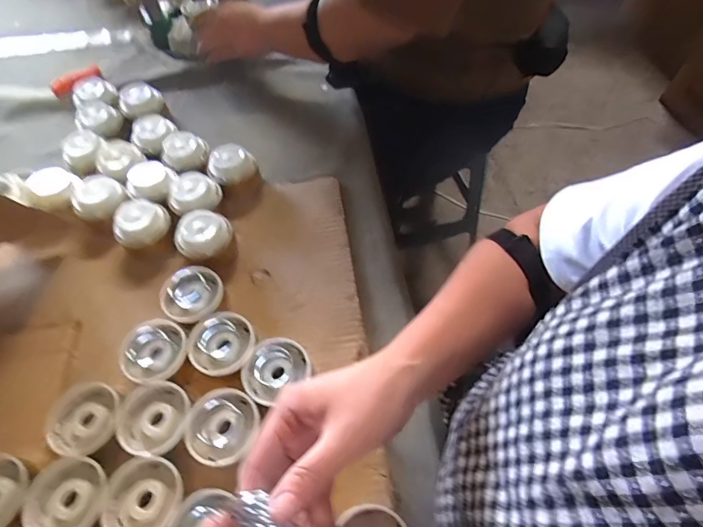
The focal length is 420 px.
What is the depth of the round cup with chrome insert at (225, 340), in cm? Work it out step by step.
Edges: (187, 342), (255, 342)
Actual size ≈ 7.3 cm
Size in pixels = 255 - 187 = 68 px
Depth = focal length × actual size / size in pixels = 420 × 7.3 / 68 = 45.1 cm
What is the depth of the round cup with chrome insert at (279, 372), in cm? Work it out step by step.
Edges: (245, 392), (303, 348)
Actual size ≈ 7.5 cm
Size in pixels = √((303 - 245)² + (392 - 348)²) = 73 px
Depth = focal length × actual size / size in pixels = 420 × 7.5 / 73 = 43.2 cm
